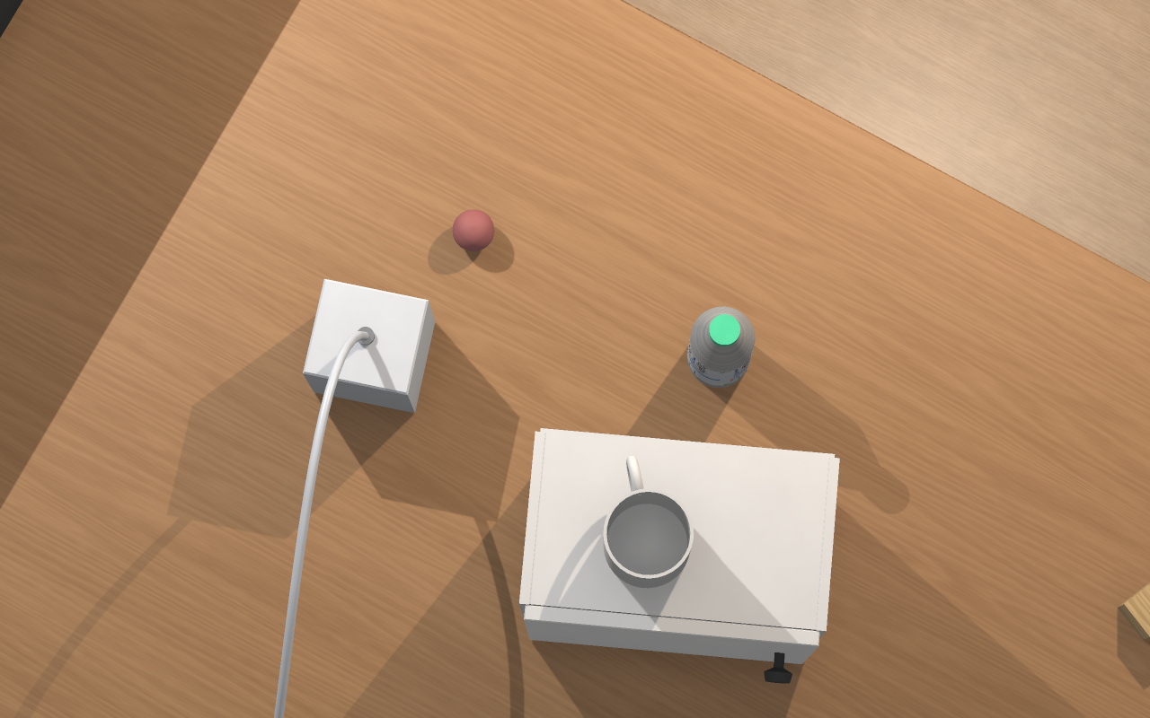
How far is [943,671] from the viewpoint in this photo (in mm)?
3117

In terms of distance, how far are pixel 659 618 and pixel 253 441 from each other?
0.516 metres

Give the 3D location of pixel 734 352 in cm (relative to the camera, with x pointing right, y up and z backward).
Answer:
(15.5, 0.7, -303.8)

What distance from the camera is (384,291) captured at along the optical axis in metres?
3.061

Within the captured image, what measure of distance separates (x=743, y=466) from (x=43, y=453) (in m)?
0.741

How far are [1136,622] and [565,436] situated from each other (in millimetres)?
623

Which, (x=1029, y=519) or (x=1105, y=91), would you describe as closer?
(x=1029, y=519)

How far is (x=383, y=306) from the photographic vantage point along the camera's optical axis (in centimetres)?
305.6

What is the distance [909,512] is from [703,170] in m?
0.408

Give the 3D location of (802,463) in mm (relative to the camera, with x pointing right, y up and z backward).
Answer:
(212, -97, -2901)

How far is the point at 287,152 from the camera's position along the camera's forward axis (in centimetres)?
321.0

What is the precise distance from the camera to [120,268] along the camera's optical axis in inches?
125.65

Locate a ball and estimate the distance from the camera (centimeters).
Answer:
(473, 230), 315.2 centimeters

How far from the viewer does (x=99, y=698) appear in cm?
312.0

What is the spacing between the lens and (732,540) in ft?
9.480

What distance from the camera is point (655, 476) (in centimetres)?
290.0

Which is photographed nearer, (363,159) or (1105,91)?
(363,159)
